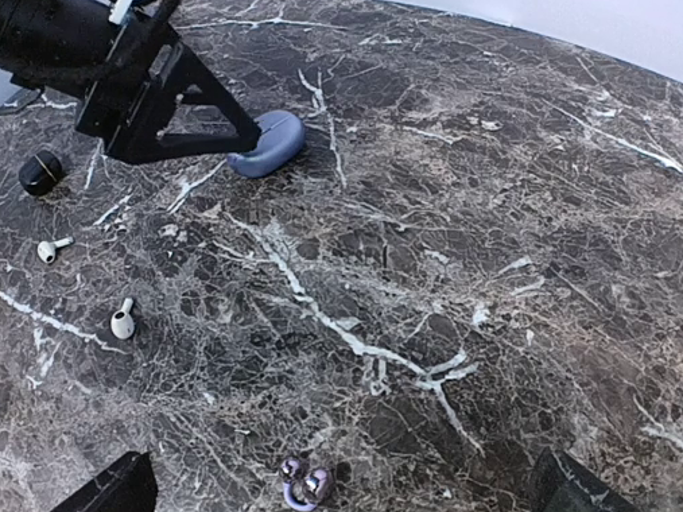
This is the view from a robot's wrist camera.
Point (x=47, y=414) sits 9.9 inches from the camera.
Point (x=162, y=20) sits 7.7 inches from the camera.
The small purple earbud at (x=311, y=485) sits 7.8 inches from the camera.
